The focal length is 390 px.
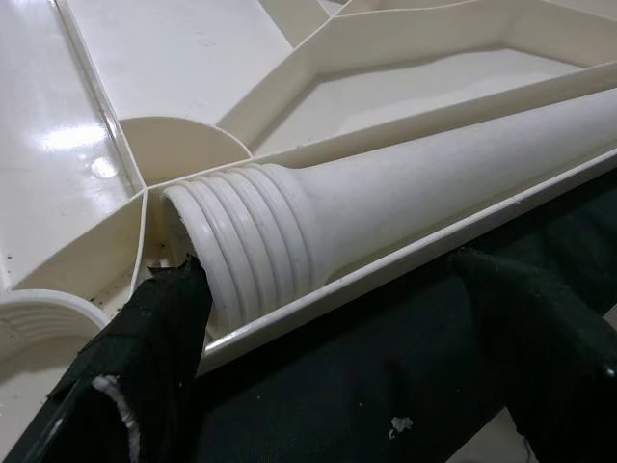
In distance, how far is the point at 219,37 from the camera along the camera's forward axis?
0.812 feet

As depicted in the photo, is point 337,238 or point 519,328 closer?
point 519,328

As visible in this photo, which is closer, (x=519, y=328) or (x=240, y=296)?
(x=519, y=328)

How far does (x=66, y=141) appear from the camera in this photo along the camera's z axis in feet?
0.609

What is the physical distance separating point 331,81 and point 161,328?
21.2 cm

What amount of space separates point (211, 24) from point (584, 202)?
0.857 feet

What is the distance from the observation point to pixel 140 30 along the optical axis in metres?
0.234

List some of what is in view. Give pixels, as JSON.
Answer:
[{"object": "empty corner socket", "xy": [38, 319]}]

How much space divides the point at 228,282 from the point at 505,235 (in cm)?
17.7

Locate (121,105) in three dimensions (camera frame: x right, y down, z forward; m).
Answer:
(-0.095, -0.061, 0.201)

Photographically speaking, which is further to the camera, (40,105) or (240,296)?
(40,105)

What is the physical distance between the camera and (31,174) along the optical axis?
0.566 ft

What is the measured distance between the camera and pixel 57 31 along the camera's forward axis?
220 mm

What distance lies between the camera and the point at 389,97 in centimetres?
25.1

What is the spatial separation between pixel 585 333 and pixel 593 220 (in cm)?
22.2

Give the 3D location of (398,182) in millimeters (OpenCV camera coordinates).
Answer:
(33, -16, 143)

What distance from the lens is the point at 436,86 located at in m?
0.268

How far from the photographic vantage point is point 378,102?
24.6 centimetres
